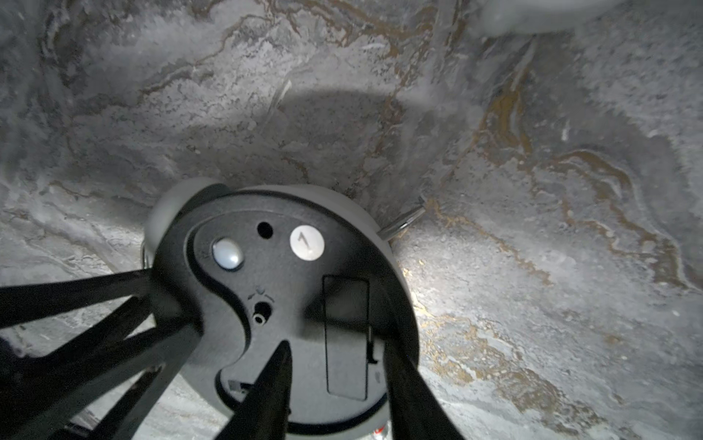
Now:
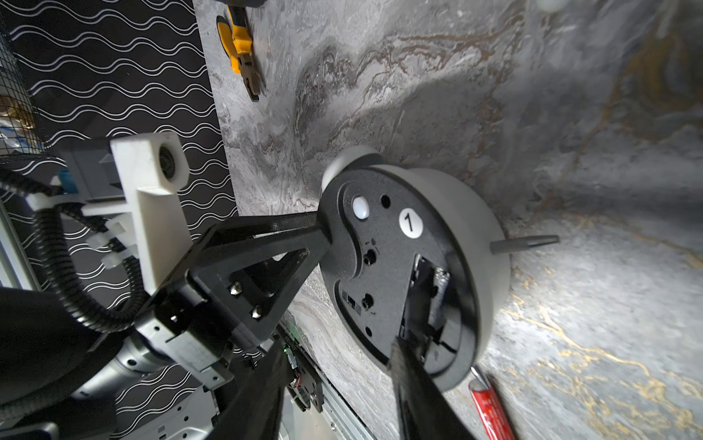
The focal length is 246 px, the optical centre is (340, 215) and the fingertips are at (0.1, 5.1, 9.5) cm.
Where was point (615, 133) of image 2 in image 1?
[478, 155]
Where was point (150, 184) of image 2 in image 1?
out of view
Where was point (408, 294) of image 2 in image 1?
[326, 329]
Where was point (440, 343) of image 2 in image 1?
[376, 360]
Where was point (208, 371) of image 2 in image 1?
out of view
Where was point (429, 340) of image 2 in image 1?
[367, 363]
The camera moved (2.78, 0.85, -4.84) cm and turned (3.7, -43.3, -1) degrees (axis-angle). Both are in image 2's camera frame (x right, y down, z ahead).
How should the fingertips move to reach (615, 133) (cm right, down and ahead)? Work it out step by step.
In image 1: (478, 155)
Lens distortion: small
Corrected for the turn = (478, 155) rotated by (-3.7, 43.3, 1) degrees = (1106, 88)
Shift in x = 1106 - 615 = 491 px
Pixels from centre = 1106 - 340 = 766 px
Depth = (focal length · move right - pixels from centre · move ahead) / shift = (246 · 2.78 - 766 · (-4.84)) / 491 = (683.88 - (-3707.44)) / 491 = 4391.32 / 491 = 8.9 cm
Right of the camera ≈ 10.0 cm
Down from the camera ≈ -2.8 cm
From the fingertips = (right, down, depth) - fingertips = (10.0, -2.8, 8.9) - (0.1, 5.1, 9.5) = (9.9, -7.9, -0.6) cm
Between the fingers? no
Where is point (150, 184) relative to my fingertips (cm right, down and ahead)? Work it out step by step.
In image 1: out of view, so can't triangulate
Depth by eye ≈ 13.7 cm
Right of the camera = (x - centre x) · depth / focal length = (150 - 340) · 13.7 / 246 = -10.6 cm
Down from the camera = (y - centre y) · depth / focal length = (184 - 215) · 13.7 / 246 = -1.7 cm
From the fingertips = (right, down, depth) - fingertips = (-10.6, -1.7, 13.7) - (0.1, 5.1, 9.5) = (-10.7, -6.8, 4.2) cm
Between the fingers? no
